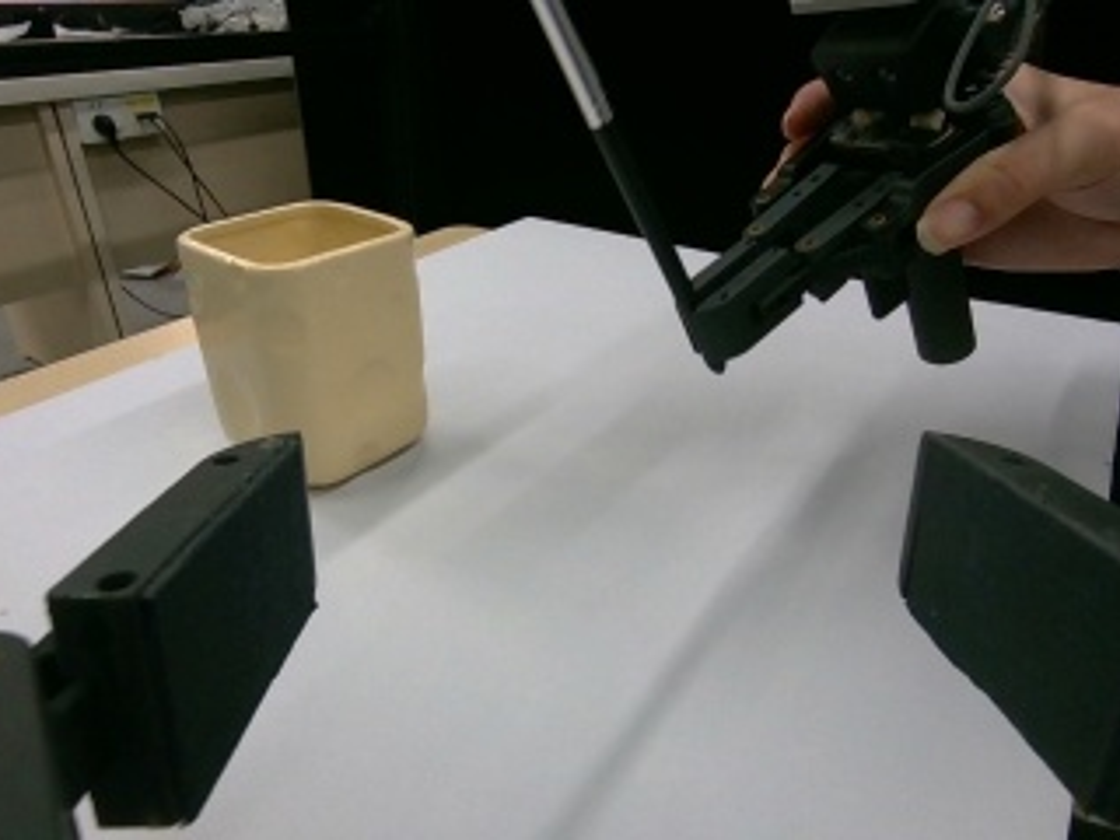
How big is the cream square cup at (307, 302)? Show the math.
Real size: about 13.9 cm
Endpoints: (288, 204), (344, 482)
Size in pixels = sqrt((344 - 288)^2 + (482 - 204)^2) = 284 px
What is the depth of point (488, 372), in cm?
46.2
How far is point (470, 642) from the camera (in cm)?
27.4
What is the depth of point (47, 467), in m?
0.37
